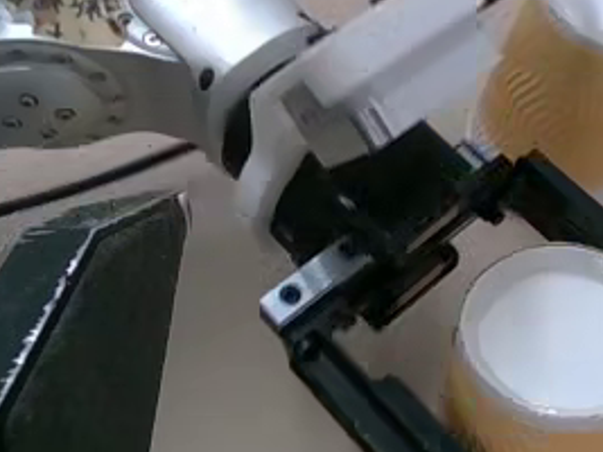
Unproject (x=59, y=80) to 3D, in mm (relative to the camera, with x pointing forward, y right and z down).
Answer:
(279, -73, -45)

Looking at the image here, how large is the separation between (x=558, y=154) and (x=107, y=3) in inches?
6.51

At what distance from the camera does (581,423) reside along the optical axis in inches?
8.01

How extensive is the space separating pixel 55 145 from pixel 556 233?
0.166 meters

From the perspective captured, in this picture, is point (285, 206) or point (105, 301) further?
point (285, 206)

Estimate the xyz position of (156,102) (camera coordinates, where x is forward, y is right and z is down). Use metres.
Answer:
(0.284, -0.045, -0.039)

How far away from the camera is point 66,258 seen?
7.7cm

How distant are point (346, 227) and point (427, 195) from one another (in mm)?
23

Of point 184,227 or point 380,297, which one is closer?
point 184,227

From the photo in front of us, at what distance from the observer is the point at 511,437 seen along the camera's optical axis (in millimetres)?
214

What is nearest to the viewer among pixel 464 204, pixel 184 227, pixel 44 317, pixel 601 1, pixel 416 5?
pixel 44 317

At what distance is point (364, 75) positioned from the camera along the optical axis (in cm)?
20.3

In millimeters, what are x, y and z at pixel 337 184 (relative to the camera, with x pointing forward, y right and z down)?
(238, 10, -11)

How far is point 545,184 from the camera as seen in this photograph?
0.267m

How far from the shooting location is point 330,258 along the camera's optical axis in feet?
0.782

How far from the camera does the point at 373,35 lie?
203 mm

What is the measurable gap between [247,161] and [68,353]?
192mm

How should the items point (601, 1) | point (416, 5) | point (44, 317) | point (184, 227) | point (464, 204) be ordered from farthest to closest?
point (601, 1) > point (464, 204) > point (416, 5) > point (184, 227) > point (44, 317)

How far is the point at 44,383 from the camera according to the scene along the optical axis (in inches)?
2.63

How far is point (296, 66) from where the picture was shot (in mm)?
216

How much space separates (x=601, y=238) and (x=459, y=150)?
0.164 ft

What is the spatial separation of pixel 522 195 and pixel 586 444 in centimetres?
9.0
